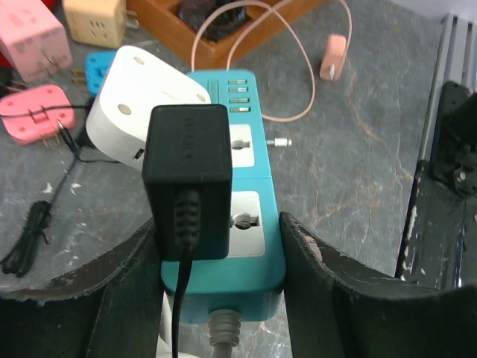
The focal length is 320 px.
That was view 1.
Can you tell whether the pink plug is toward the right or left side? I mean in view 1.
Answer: Left
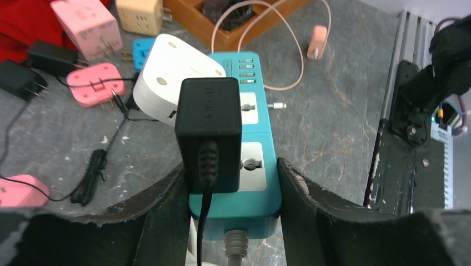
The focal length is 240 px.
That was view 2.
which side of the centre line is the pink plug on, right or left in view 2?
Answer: Left
